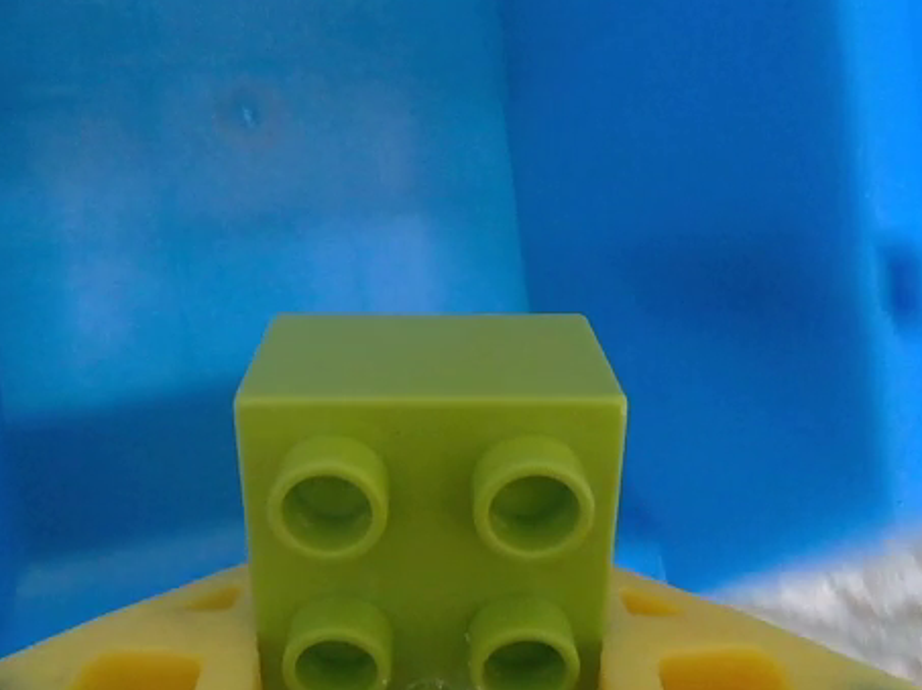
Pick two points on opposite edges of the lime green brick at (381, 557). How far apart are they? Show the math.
Real size ≈ 3.0 cm
Edges: (251, 557), (609, 557)
Size in pixels = 609 - 251 = 358 px
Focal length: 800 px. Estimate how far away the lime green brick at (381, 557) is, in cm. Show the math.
Depth = focal length × real size / size in pixels = 800 × 3.0 / 358 = 6.7 cm
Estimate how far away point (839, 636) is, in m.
0.237
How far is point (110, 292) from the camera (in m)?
0.178
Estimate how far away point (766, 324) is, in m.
0.118
